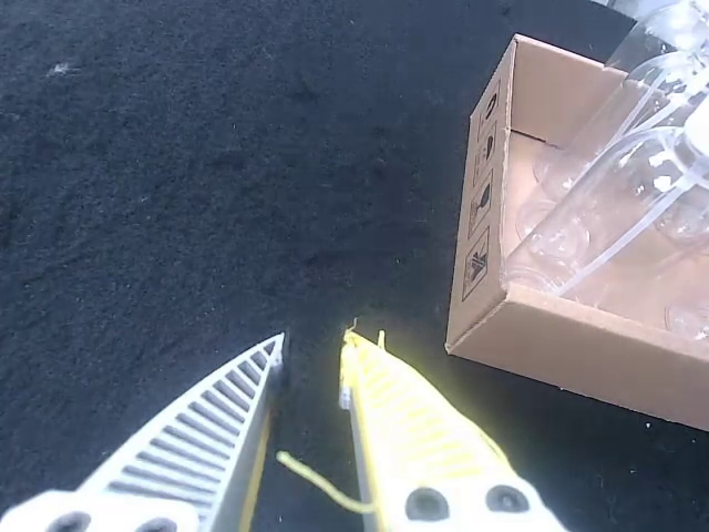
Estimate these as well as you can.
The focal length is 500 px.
Question: Depth to the spot at pixel (516, 197), please.
Answer: 0.257 meters

Question: Which object lies further away from the lens, the spot at pixel (218, 346) or the spot at pixel (376, 94)?
Answer: the spot at pixel (376, 94)

Question: the depth at the spot at pixel (679, 461)?
Answer: 0.200 meters

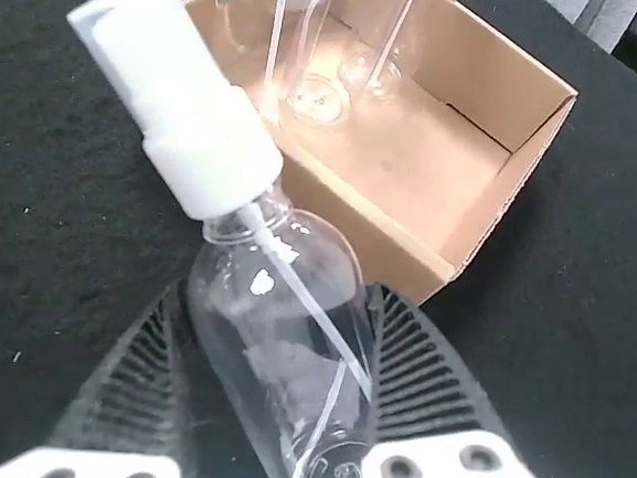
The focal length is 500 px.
Question: Depth to the spot at pixel (204, 320), please.
Answer: 0.116 meters

Question: Which object lies further away from the lens, the spot at pixel (139, 413) or the spot at pixel (216, 446)?
Answer: the spot at pixel (216, 446)

Question: the depth at the spot at pixel (575, 212)?
Answer: 0.279 meters

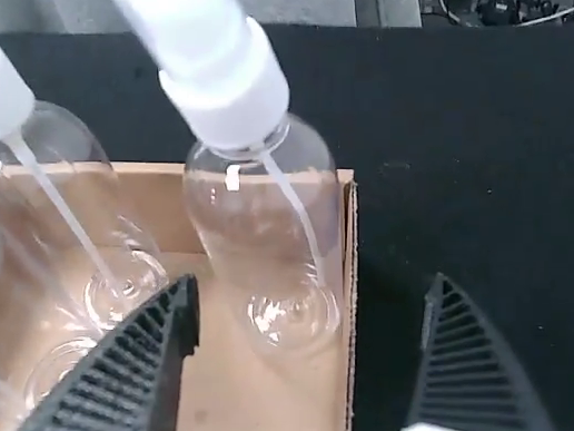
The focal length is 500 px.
Question: Depth to the spot at pixel (105, 387), please.
Answer: 0.093 meters

Question: Which object lies further away from the lens, the spot at pixel (290, 42) or the spot at pixel (494, 344)?
Answer: the spot at pixel (290, 42)

Question: the depth at the spot at pixel (225, 393)?
Answer: 0.188 meters

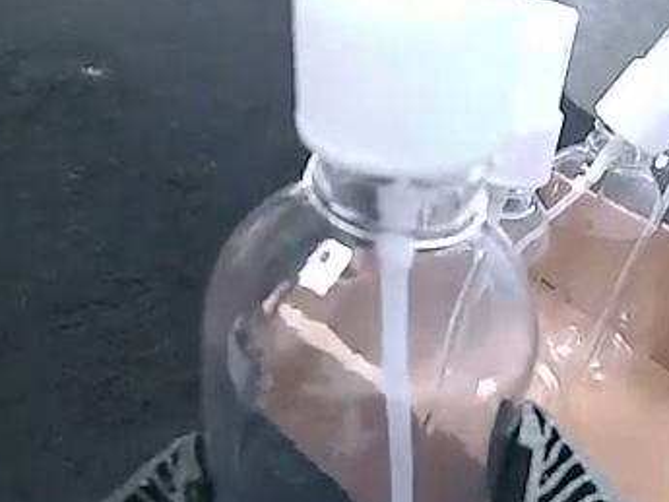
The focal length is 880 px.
Question: Depth to the spot at pixel (86, 466), please.
Answer: 0.253 meters

Question: Which object lies further away from the lens, the spot at pixel (41, 417) or the spot at pixel (336, 10)?
Answer: the spot at pixel (41, 417)

Question: the depth at the spot at pixel (192, 268)?
Answer: 0.328 meters

